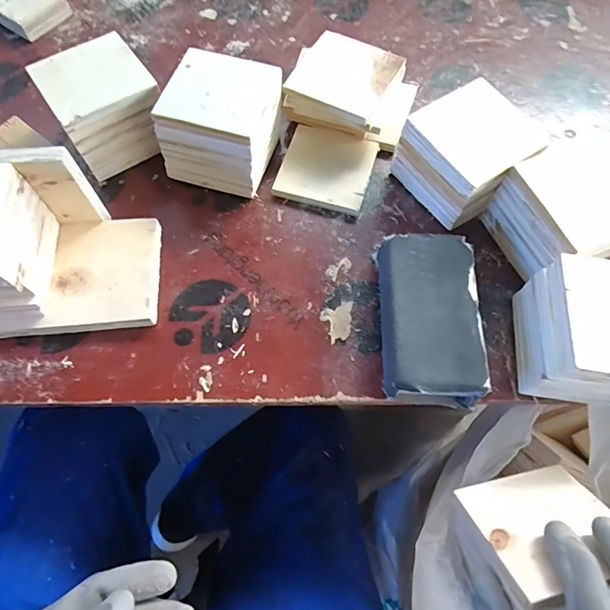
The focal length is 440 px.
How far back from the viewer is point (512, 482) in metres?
0.33

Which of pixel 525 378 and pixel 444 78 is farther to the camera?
pixel 444 78

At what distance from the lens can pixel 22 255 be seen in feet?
1.10

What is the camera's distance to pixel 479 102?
389 millimetres

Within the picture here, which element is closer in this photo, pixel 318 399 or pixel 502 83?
pixel 318 399

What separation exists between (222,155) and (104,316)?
0.572ft

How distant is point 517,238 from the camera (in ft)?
1.28

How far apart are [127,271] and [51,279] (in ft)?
0.20

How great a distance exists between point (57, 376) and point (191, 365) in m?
0.11

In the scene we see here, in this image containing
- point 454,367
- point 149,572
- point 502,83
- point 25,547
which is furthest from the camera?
point 502,83

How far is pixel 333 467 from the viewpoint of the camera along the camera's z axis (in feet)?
1.67

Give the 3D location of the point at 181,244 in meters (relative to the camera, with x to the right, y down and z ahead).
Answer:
(-0.117, -0.057, 0.414)

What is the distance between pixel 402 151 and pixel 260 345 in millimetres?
226

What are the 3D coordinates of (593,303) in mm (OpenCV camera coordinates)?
(206, -1, 312)

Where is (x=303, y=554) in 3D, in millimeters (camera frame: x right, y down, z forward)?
(-2, 252, 441)

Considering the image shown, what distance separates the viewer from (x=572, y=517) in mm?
298

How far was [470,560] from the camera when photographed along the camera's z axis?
0.31 meters

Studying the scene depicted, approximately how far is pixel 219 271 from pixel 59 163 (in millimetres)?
150

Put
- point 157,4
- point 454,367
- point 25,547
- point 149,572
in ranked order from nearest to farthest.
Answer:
point 149,572 < point 454,367 < point 25,547 < point 157,4

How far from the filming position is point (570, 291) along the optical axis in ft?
1.03

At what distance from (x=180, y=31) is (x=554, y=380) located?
56.0 centimetres

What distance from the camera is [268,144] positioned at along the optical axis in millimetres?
428
